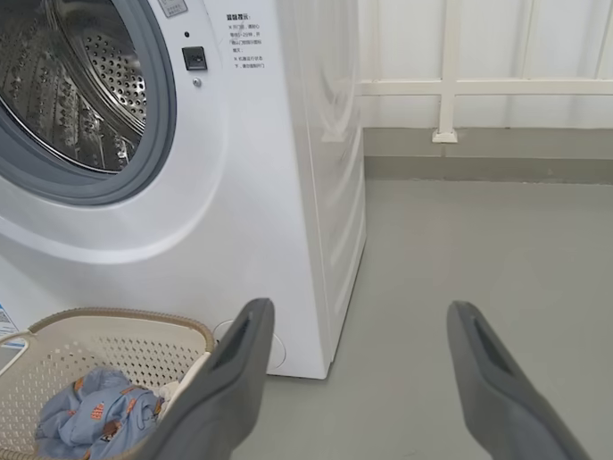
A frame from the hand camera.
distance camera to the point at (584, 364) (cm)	56.8
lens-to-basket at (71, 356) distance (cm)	63.5
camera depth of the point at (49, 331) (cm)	61.3
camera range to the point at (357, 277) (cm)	81.4
